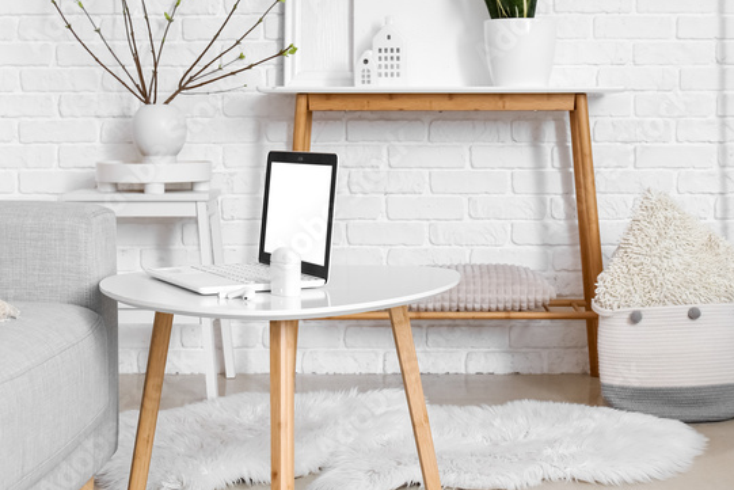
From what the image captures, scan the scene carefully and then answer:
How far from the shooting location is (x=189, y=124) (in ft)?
11.1

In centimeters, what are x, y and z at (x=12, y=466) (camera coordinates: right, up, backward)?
(-46, -29, -147)

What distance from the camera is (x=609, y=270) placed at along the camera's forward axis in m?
2.74

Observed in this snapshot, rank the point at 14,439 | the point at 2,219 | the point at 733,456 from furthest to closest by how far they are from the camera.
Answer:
the point at 733,456 → the point at 2,219 → the point at 14,439

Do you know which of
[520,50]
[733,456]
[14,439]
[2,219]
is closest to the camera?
[14,439]

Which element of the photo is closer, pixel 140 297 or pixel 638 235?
pixel 140 297

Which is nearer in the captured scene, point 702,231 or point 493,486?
point 493,486

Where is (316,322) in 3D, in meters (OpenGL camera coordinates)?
(-0.15, -0.24, -3.35)

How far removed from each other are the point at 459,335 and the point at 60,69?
1478mm

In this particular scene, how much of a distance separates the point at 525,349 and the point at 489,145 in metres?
0.64

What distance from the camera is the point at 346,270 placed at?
6.20 ft

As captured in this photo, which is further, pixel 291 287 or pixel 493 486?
pixel 493 486

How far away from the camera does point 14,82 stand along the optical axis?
341 cm

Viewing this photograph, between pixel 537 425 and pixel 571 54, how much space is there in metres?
1.23

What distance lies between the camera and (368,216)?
3.35m

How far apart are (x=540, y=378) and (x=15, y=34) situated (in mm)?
1921

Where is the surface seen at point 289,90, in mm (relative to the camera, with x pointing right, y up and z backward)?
(-212, 428, -2999)

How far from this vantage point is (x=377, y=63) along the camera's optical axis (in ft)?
10.3

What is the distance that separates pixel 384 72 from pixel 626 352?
3.54ft

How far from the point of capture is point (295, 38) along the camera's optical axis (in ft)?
10.8

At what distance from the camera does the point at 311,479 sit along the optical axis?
227 cm

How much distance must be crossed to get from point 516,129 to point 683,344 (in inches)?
37.2

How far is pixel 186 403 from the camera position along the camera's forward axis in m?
2.98
